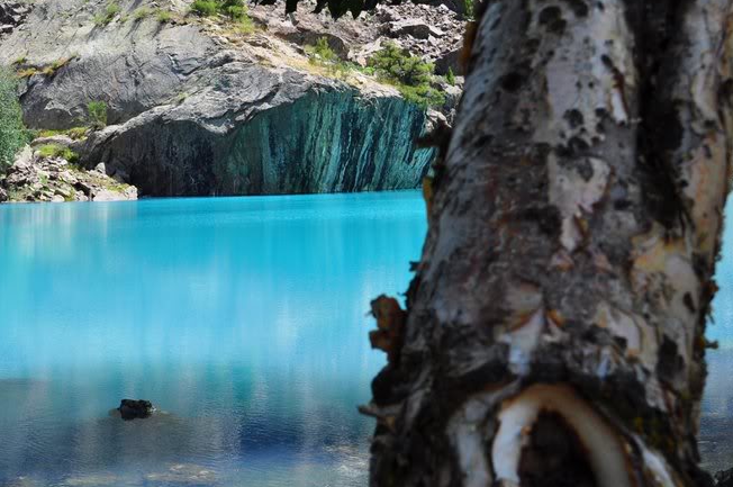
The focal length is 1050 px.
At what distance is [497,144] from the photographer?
1384 mm

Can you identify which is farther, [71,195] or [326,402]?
[71,195]

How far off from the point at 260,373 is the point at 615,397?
830cm

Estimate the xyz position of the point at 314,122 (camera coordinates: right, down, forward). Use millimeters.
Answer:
(-2549, -5897, 50942)

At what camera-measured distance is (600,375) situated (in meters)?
1.23

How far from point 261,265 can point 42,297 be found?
446 cm

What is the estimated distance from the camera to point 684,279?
4.49 ft

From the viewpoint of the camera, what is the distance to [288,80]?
49.4m

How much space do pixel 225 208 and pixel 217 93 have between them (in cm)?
1263

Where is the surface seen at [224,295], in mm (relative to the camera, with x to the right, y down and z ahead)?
(-1983, 721, 14522)

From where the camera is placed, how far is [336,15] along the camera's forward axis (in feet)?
12.7

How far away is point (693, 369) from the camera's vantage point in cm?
138

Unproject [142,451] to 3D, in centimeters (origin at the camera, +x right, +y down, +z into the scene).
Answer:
(-146, 135, 674)

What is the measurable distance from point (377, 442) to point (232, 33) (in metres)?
52.4

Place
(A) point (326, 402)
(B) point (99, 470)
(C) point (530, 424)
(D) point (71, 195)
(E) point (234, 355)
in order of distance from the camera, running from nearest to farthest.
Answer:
(C) point (530, 424)
(B) point (99, 470)
(A) point (326, 402)
(E) point (234, 355)
(D) point (71, 195)

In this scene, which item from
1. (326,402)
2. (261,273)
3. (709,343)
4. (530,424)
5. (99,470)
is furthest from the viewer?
(261,273)

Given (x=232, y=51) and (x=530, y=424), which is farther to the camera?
(x=232, y=51)

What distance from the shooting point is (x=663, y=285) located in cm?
134

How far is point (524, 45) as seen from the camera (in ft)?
4.69

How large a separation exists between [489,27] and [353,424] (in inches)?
241

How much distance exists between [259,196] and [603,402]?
5155cm

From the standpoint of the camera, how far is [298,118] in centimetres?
5048

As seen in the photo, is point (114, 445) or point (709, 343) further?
point (114, 445)
